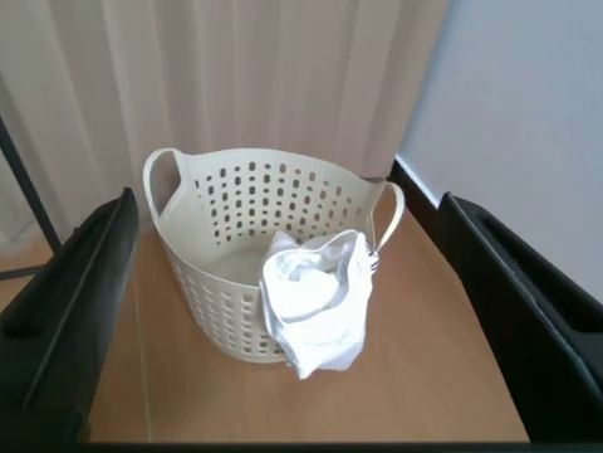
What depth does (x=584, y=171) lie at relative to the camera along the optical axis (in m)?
0.79

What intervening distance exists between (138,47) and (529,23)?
795 millimetres

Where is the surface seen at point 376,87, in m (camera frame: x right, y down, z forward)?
(0.198, -0.378, 1.127)

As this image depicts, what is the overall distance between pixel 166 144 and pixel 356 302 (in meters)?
0.68

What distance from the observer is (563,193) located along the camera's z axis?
834 mm

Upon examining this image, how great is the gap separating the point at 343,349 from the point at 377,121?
75.1cm

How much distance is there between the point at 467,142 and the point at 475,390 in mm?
580

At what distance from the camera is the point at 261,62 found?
949 mm

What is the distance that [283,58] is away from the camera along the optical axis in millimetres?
960

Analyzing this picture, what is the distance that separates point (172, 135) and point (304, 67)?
374mm

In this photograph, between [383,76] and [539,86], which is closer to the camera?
[539,86]

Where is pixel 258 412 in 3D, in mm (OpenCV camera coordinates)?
(-92, 382, 827)

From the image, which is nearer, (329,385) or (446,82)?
(329,385)

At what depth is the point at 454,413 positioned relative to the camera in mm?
884

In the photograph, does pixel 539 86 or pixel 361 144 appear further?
pixel 361 144

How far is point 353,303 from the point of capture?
61.3cm

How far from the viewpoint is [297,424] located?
822mm

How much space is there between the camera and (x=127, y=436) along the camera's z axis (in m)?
0.75

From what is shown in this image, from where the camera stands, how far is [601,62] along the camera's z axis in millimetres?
735

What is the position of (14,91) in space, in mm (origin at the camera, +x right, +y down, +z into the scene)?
(-590, -279, 765)

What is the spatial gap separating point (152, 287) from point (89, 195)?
0.32 metres
